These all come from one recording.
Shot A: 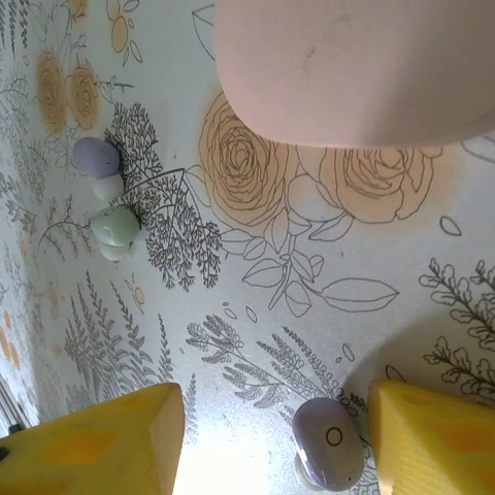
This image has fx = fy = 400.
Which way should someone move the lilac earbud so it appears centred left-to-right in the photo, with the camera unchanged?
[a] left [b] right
a

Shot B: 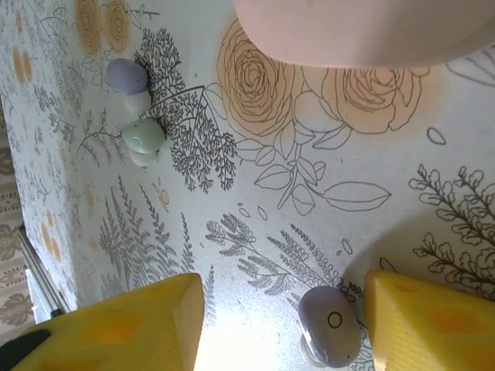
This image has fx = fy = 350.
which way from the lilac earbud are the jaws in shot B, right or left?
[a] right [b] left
b

